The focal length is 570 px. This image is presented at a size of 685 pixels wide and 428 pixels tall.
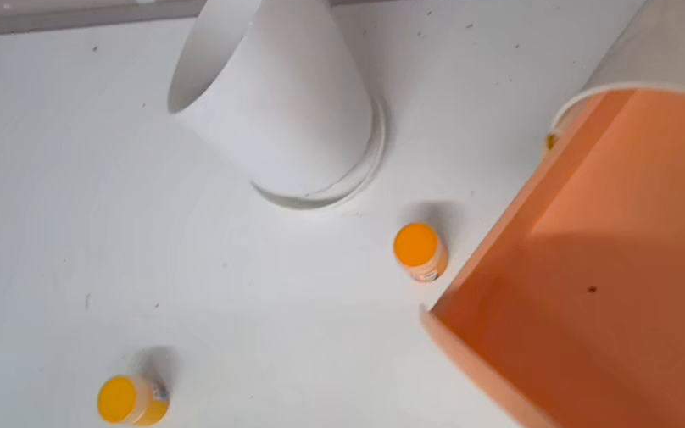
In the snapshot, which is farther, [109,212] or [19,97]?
[19,97]

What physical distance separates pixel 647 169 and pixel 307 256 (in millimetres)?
298

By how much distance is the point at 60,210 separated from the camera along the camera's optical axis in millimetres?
579

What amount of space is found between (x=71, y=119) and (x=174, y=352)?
0.244 metres

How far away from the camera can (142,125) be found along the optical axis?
1.905 feet

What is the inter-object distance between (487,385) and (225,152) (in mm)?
287

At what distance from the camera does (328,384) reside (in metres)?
0.426

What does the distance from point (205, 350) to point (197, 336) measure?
1.4cm

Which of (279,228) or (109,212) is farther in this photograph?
(109,212)

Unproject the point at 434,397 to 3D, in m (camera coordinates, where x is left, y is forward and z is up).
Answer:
(-0.065, 0.392, -0.122)

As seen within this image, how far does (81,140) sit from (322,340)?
0.300 metres

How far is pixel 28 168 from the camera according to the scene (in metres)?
0.610

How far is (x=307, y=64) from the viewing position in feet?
1.187

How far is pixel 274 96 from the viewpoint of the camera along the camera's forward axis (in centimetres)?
35.6

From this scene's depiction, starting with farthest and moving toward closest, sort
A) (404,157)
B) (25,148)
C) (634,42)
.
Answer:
1. (25,148)
2. (404,157)
3. (634,42)

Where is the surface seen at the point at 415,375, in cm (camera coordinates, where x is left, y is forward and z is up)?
(-5.3, 40.3, -10.9)

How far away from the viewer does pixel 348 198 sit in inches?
18.36

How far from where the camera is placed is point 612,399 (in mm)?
193

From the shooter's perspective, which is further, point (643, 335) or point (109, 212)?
point (109, 212)

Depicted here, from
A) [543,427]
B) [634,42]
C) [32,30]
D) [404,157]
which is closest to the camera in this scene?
[543,427]

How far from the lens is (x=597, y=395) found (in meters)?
0.195

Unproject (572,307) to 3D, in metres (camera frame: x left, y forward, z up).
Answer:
(-0.091, 0.211, -0.034)

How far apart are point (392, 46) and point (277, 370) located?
0.268 meters
